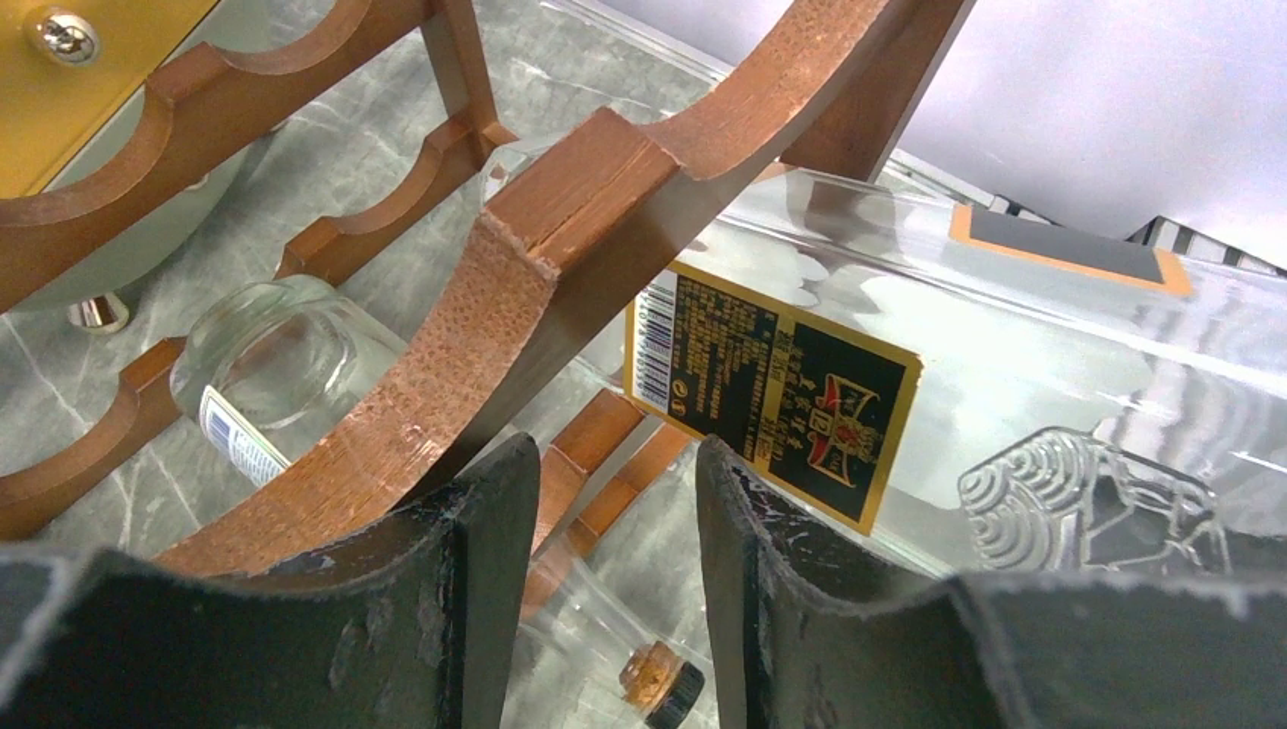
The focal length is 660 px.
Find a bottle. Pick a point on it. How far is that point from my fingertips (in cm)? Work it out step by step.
Where the fingertips would meet: at (614, 446), depth ~ 14.9 cm
Bottle: at (287, 353), depth ~ 28.4 cm
Forward = object depth - fingertip depth = 28.4 - 14.9 = 13.5 cm
Right of the fingertips ~ -14.8 cm
Down from the fingertips ~ -2.4 cm
Straight-line distance = sqrt(forward**2 + right**2 + down**2) = sqrt(13.5**2 + (-14.8)**2 + (-2.4)**2) = 20.2 cm
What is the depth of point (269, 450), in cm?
26.0
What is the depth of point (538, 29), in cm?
45.6
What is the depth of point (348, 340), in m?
0.292
